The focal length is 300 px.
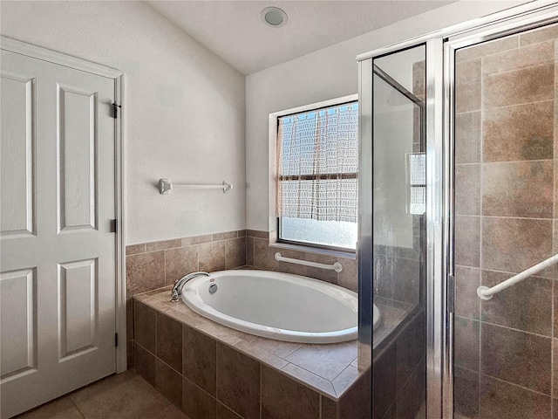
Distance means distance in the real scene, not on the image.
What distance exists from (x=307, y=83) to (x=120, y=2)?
142 cm

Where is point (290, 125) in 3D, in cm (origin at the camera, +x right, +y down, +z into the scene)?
(11, -76, 275)

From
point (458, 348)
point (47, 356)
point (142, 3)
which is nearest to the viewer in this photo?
point (458, 348)

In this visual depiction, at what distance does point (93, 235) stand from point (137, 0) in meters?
1.65

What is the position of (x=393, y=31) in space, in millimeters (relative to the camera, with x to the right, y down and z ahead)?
(770, -1192, 2033)

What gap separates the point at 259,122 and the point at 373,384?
7.54ft

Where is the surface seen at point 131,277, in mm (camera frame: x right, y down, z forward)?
(-1034, 473, 2119)

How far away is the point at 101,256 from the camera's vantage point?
6.49 feet

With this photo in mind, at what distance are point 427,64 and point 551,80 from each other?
2.22 ft

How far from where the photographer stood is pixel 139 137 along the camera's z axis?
2150 millimetres

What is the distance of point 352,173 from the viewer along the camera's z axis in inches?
92.0

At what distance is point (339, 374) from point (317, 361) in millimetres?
120

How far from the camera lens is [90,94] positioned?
75.2 inches

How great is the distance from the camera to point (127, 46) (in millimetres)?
2082

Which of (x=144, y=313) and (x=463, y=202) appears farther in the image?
(x=144, y=313)

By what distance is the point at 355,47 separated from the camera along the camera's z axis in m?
2.21

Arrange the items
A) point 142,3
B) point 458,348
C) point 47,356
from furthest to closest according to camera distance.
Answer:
point 142,3, point 47,356, point 458,348

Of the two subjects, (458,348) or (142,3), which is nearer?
(458,348)

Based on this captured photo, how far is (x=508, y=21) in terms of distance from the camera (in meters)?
1.07

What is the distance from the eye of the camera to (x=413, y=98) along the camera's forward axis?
1350 mm

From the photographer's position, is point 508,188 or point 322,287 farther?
point 322,287

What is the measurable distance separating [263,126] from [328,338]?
1.99 m

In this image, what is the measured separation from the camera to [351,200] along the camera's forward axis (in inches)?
93.0
